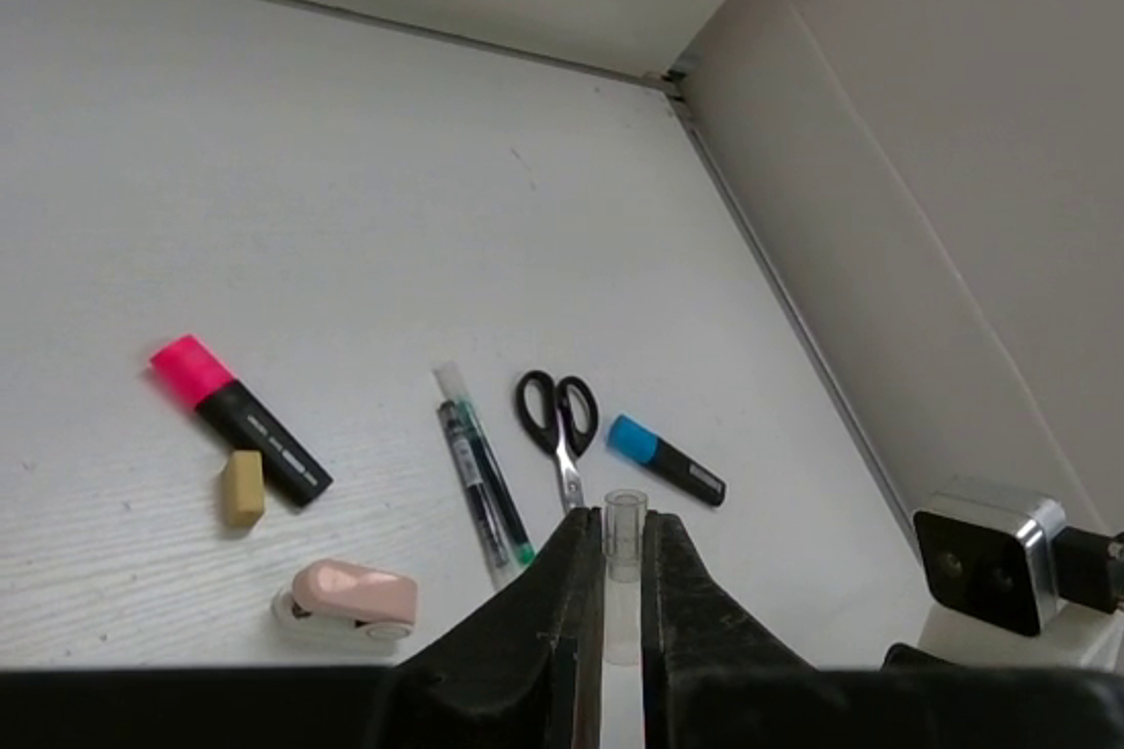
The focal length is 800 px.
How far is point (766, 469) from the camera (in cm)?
68.5
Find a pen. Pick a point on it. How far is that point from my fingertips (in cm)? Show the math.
Where the fingertips would meet: at (629, 526), depth ~ 14.9 cm
Pen: at (457, 436), depth ~ 49.4 cm
Forward = object depth - fingertip depth = 49.4 - 14.9 = 34.5 cm
Right of the fingertips ~ -12.0 cm
Down from the fingertips ~ -1.8 cm
Distance = sqrt(forward**2 + right**2 + down**2) = sqrt(34.5**2 + (-12.0)**2 + (-1.8)**2) = 36.6 cm
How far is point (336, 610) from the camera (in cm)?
37.6
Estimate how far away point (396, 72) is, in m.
0.623
